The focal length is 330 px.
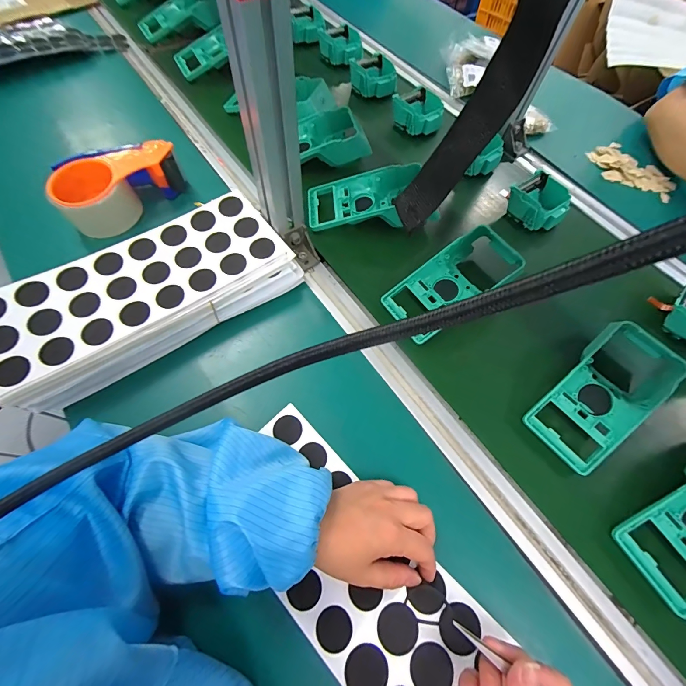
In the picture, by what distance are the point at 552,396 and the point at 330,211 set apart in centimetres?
37.3

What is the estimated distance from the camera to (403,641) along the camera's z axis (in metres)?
0.273

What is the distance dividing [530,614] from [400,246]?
43.8cm

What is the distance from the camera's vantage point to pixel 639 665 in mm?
287

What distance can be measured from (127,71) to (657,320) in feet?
3.459

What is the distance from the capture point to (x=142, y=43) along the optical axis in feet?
2.155

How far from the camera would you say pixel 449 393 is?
390mm

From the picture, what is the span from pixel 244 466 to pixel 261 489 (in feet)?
0.103

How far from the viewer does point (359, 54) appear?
666mm

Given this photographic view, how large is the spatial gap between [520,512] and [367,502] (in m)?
0.172

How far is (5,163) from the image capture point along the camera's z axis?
517 mm

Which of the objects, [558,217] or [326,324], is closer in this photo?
[326,324]

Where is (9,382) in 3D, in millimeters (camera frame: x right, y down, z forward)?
(-297, 35, 288)

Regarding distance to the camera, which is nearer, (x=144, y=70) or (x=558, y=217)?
(x=558, y=217)

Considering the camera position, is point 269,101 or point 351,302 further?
point 351,302

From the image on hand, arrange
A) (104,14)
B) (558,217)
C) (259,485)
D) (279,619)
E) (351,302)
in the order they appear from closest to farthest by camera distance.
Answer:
(259,485) → (279,619) → (351,302) → (558,217) → (104,14)

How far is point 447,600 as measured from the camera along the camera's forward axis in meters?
0.284

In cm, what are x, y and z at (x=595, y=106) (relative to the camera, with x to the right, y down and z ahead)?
(53.9, -50.5, 69.4)

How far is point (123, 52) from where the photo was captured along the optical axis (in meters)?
0.632

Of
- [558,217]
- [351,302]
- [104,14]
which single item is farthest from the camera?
[104,14]

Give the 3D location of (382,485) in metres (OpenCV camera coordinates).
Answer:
(0.037, 0.133, 0.306)

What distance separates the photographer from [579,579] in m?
0.310

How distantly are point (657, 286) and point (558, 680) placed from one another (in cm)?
49.3
